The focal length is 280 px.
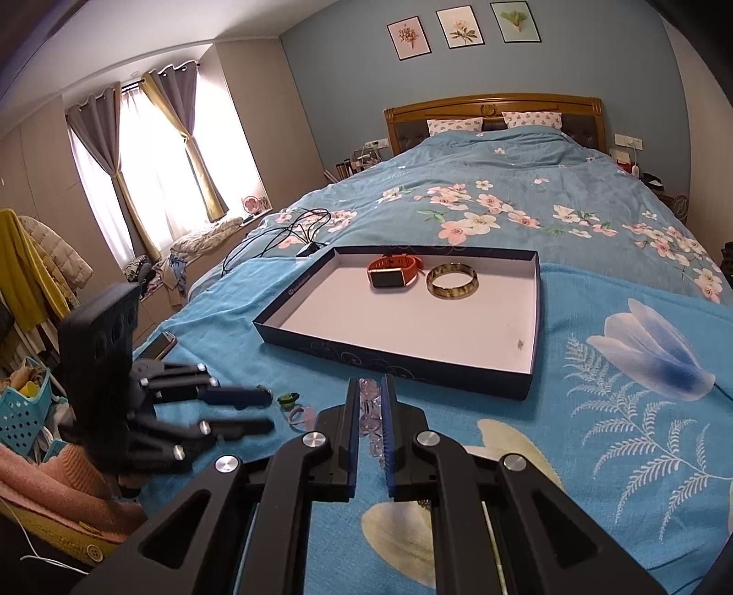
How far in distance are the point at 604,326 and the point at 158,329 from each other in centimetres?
68.6

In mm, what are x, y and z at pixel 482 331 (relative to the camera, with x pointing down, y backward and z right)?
(14, -253, 109)

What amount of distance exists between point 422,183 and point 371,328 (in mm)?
754

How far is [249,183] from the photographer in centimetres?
231.7

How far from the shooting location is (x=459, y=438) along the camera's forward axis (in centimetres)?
18.0

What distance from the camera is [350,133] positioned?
7.676 ft

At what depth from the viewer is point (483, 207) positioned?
63.6cm

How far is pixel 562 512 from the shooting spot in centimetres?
4.4

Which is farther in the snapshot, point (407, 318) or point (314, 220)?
point (314, 220)

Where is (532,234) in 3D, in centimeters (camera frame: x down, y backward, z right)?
(-17.6, -50.5, 34.7)

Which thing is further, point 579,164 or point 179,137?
point 179,137

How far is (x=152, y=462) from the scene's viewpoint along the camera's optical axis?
0.375ft

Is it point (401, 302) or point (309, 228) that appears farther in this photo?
point (309, 228)

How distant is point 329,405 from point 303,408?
0.97 inches

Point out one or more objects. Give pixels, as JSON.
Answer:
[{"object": "bead bracelet", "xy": [369, 394]}]

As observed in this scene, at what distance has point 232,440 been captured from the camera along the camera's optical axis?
164 millimetres

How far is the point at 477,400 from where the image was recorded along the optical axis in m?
0.199

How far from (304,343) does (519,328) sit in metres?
0.212
